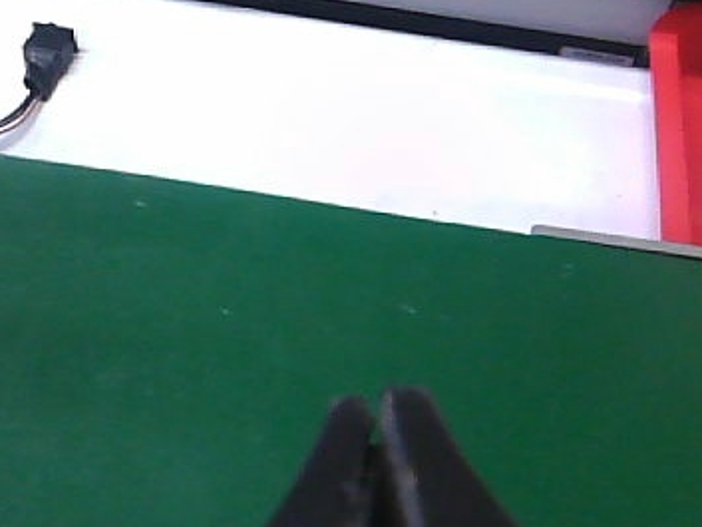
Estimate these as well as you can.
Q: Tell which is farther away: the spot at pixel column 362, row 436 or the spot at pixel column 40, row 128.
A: The spot at pixel column 40, row 128.
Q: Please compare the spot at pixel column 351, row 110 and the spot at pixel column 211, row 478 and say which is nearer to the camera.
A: The spot at pixel column 211, row 478.
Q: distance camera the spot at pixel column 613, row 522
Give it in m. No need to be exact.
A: 0.30 metres.
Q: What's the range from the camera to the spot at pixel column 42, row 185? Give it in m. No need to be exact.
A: 0.35 metres.
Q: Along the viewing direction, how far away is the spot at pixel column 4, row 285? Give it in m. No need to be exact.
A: 0.33 metres.
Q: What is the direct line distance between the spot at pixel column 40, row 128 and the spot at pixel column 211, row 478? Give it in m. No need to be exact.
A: 0.23 metres.
